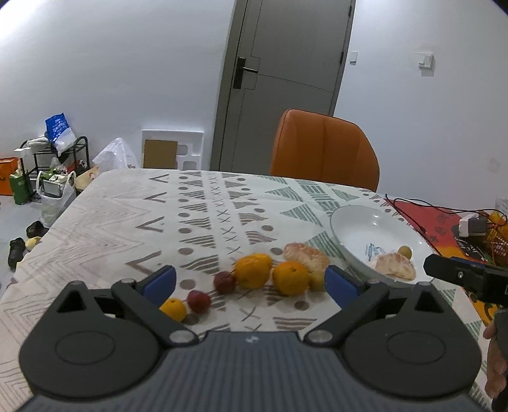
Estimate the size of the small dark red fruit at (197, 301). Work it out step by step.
True span ≈ 2.4 cm
Edges: (187, 298), (210, 306)
Span in the image = √((210 - 187)² + (306 - 298)²) = 24 px
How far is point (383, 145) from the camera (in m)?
1.176
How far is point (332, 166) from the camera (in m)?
0.852
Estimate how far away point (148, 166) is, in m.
1.591
